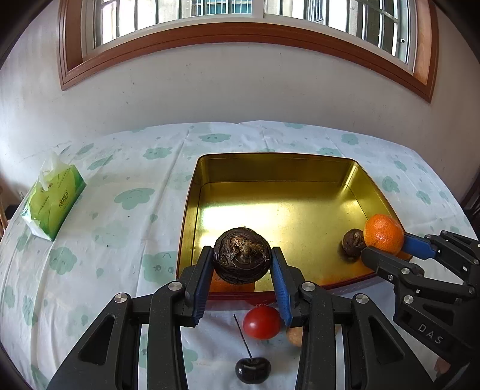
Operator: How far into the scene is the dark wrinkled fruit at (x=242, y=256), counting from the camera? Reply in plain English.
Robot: The distance between the lens and the dark wrinkled fruit at (x=242, y=256) is 103 mm.
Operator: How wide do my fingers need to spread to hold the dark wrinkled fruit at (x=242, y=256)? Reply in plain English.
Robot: The real-world width of the dark wrinkled fruit at (x=242, y=256) is close to 35 mm.
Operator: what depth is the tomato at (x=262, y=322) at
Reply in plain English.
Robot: The estimated depth of the tomato at (x=262, y=322) from the camera is 118 mm.
